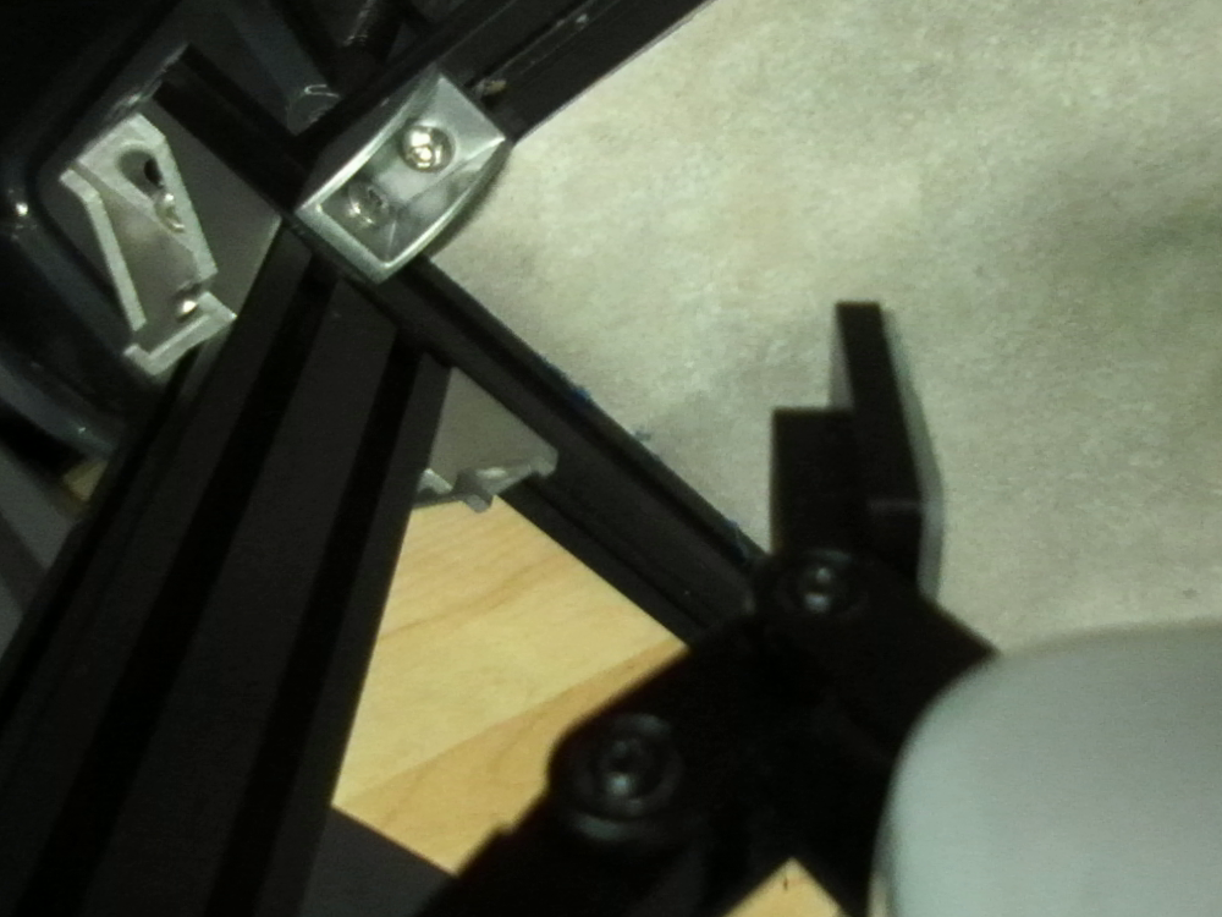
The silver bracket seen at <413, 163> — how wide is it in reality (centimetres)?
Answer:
2.3 cm.
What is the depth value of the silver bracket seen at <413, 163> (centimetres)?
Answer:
22.6 cm.
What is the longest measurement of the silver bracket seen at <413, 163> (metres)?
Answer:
0.034 m.
